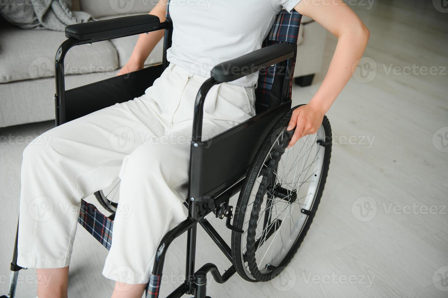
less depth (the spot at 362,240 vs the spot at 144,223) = spot at 144,223
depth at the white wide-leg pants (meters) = 1.44
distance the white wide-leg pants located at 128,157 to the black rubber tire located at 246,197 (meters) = 0.32
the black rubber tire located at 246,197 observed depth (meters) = 1.51
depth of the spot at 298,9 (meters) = 1.57
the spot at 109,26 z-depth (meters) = 1.58
